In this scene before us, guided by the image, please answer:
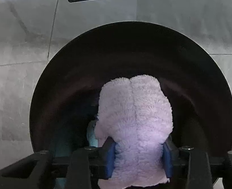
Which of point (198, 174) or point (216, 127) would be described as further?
point (216, 127)

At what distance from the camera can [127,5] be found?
0.595m

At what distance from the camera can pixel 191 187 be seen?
0.216 feet

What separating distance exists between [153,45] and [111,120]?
0.154 m

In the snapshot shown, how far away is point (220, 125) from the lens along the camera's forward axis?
0.710ft

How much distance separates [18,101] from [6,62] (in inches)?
5.25

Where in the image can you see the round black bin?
(129, 45)

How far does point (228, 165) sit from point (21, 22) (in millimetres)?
675

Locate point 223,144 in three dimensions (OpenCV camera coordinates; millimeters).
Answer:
(116, 56, 204)

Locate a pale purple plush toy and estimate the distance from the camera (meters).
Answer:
(135,113), 0.135 meters

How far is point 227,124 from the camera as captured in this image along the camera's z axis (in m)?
0.206

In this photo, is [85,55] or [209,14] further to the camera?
[209,14]

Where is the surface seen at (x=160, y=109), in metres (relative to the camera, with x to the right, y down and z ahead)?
(0.030, 0.010, 0.140)

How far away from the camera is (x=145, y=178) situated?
5.06 inches

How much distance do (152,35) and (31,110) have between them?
0.166m

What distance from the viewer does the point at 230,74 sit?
508 millimetres

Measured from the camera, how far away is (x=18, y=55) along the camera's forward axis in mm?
556

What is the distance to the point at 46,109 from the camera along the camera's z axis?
23.1 centimetres
